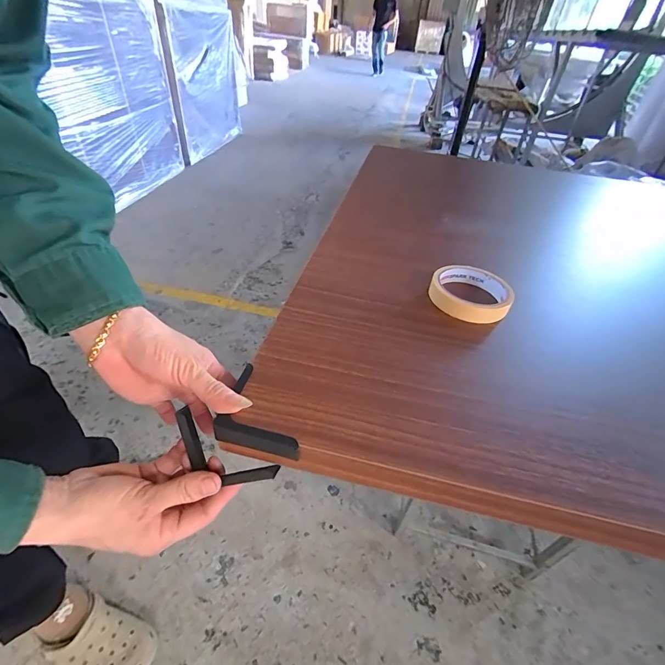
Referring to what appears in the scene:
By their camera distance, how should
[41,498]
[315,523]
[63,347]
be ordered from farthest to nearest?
[63,347]
[315,523]
[41,498]

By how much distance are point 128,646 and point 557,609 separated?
814 millimetres

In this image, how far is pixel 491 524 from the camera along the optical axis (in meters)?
0.829

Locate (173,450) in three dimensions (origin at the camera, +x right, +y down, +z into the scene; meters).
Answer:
(-0.136, 0.101, 0.303)

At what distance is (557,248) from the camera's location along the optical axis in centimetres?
139.5

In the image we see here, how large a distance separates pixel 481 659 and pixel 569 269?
1.244 meters

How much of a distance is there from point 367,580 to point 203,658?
0.327 meters

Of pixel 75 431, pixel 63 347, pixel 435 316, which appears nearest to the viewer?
pixel 435 316

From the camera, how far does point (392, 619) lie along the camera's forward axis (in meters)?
0.690

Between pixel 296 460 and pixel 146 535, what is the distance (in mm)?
121

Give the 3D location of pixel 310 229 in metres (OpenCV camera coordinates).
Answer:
(-0.128, -0.610, 2.083)

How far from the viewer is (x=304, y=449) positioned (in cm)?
26.0

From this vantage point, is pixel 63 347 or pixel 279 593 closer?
pixel 279 593

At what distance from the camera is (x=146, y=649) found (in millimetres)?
599

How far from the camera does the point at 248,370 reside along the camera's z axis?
307 mm

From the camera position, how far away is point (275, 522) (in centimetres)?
80.6

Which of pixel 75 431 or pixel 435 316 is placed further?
pixel 75 431

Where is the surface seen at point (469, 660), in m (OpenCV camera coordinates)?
(0.251, 0.602, 0.647)

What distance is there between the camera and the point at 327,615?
0.683m

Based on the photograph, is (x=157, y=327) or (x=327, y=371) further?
(x=327, y=371)

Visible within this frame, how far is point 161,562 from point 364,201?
827mm

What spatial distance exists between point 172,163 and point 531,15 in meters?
2.203

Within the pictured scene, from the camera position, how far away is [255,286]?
1549 mm
